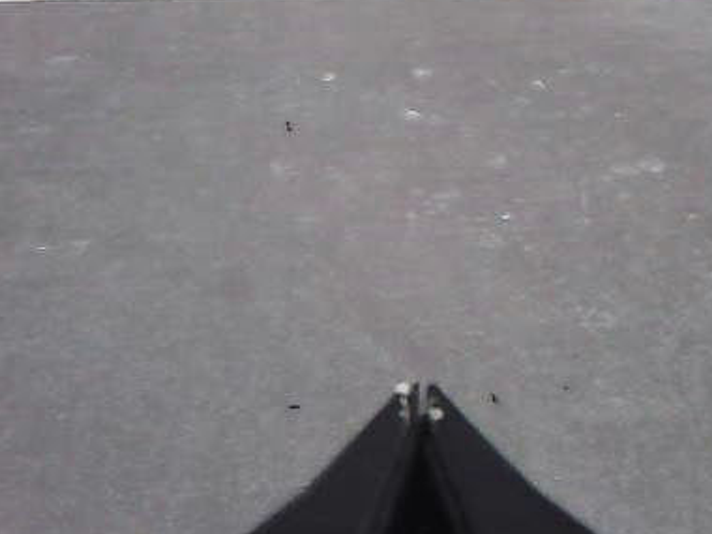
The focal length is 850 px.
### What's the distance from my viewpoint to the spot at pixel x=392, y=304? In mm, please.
362 mm

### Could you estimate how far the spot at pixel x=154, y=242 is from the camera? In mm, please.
408 mm

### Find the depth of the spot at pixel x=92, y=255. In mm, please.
400 mm

